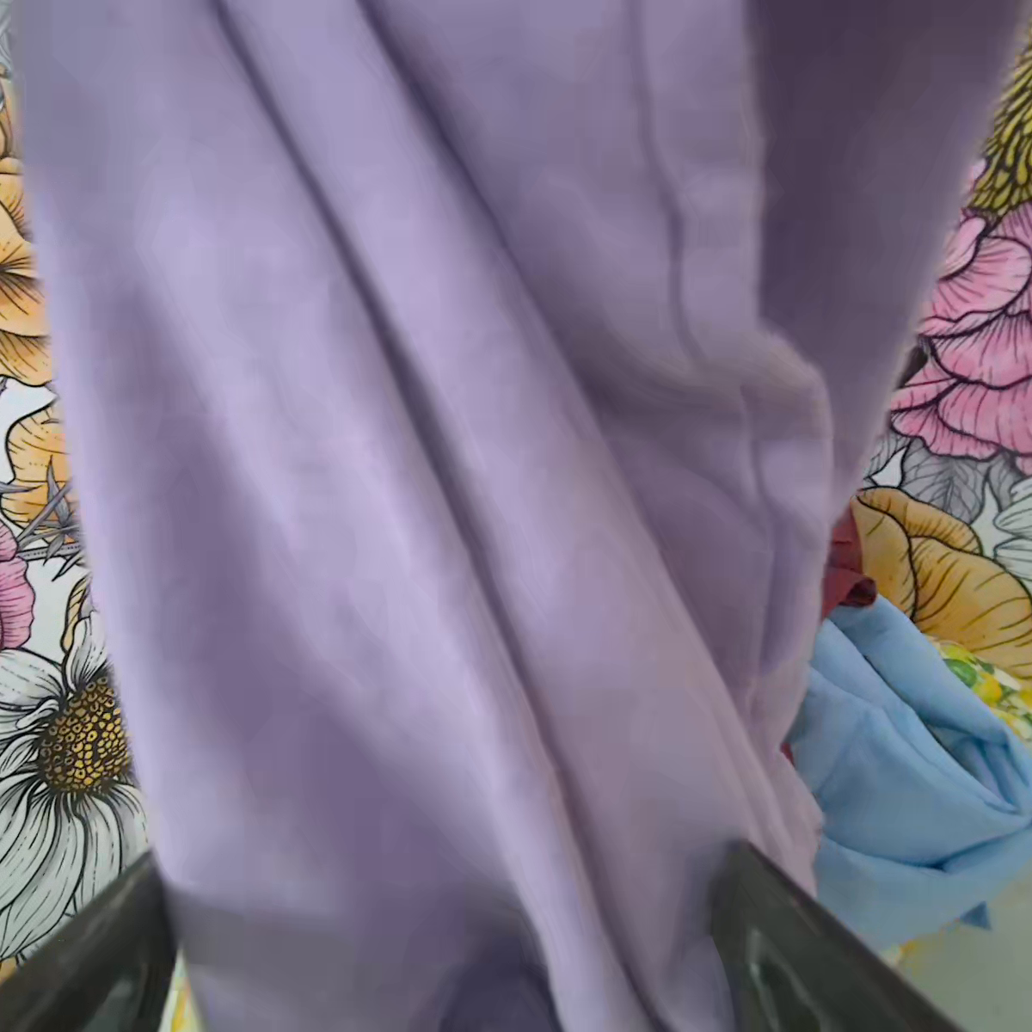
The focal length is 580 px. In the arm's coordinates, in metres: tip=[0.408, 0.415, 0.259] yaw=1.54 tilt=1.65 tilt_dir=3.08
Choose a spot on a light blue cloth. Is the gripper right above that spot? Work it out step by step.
Light blue cloth: pixel (942, 804)
Spot straight below the gripper: (442, 877)
Error right in the picture ≈ 0.142 m
Error up in the picture ≈ 0.093 m
Picture right, in the arm's axes = (cos(yaw), sin(yaw)) = (cos(1.54), sin(1.54)) = (0.031, 1.000)
Picture up, in the arm's axes = (-sin(yaw), cos(yaw)) = (-1.000, 0.031)
Move = error right · picture right + error up · picture up = 0.142 · (0.031, 1.000) + 0.093 · (-1.000, 0.031) = (-0.089, 0.145) m
Target = tip + move = (0.408, 0.415) + (-0.089, 0.145) = (0.319, 0.560) m
Distance to move = √((-0.089)² + 0.145²) = 0.170 m
Lined up (within 0.02 m)? 0.170 ≥ 0.02, so no
